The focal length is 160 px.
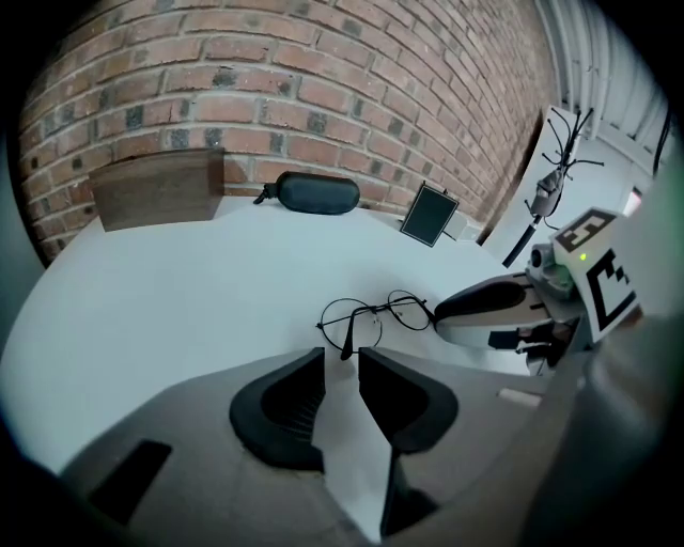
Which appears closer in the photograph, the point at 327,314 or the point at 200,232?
the point at 327,314

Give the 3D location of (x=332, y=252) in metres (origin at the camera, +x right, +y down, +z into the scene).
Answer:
(-0.012, -0.023, 0.218)

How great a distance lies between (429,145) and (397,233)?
32.3 centimetres

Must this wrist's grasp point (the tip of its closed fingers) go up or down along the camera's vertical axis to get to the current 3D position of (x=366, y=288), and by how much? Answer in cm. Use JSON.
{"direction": "up", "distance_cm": 3.1}

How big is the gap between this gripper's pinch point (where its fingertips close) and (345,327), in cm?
2.8

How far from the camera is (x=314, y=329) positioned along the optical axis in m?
0.128

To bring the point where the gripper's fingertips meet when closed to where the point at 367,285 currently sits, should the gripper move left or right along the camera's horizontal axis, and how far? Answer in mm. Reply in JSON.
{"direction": "right", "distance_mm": 22}

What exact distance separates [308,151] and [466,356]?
1.411 feet

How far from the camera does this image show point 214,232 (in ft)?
0.592

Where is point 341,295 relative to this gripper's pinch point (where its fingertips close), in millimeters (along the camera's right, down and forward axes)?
(-8, -27, 55)

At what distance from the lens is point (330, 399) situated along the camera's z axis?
0.298 ft

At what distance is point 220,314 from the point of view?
4.36 inches

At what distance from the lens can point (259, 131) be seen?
226 mm

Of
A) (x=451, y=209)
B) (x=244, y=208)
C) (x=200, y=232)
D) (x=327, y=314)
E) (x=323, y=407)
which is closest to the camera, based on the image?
(x=323, y=407)

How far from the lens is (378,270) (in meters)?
0.216

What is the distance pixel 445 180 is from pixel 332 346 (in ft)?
2.223

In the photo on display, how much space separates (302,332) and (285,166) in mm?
328

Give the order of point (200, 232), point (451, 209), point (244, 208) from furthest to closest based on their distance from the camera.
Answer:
point (451, 209), point (244, 208), point (200, 232)

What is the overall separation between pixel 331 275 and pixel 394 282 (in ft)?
0.278

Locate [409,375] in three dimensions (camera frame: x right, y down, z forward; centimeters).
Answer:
(3.0, 4.7, 6.2)

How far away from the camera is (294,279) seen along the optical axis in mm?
163

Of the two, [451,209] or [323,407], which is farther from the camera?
[451,209]

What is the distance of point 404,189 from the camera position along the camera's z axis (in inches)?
18.13

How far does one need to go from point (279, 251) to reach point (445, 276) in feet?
0.902

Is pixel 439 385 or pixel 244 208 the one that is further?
pixel 244 208

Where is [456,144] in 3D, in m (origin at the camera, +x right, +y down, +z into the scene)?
(0.400, -0.436, 0.405)

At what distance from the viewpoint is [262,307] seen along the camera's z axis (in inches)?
5.07
